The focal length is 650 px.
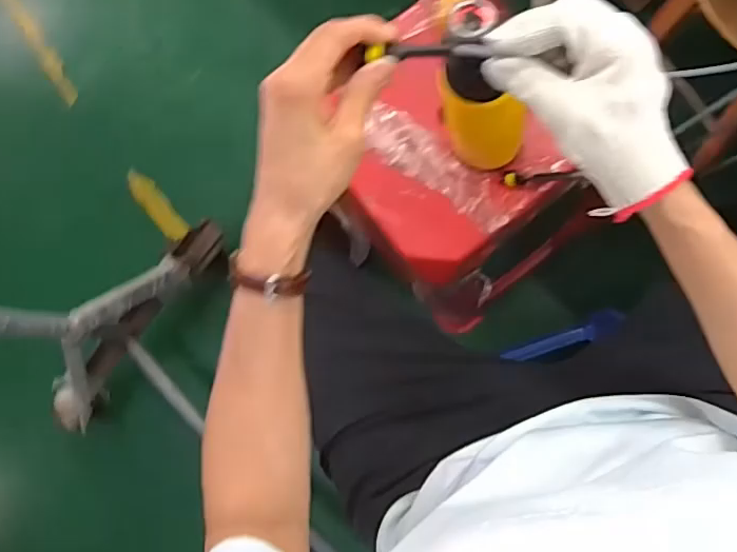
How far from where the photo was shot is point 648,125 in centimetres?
33.8

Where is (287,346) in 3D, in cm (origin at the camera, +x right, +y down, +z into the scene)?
(-4.9, 4.3, 38.8)

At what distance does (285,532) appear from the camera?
0.380 metres

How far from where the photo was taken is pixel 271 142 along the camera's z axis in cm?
36.0

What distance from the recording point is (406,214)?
67.6 cm

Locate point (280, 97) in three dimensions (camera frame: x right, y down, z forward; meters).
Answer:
(-0.051, -0.098, 0.352)

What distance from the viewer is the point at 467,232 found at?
0.667 metres

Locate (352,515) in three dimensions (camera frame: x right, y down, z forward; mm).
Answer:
(-21, 222, 573)

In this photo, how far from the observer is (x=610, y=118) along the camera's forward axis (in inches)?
13.10

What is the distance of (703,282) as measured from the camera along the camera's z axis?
0.354 metres

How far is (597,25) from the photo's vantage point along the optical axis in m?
0.335

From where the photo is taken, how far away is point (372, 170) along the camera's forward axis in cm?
68.9
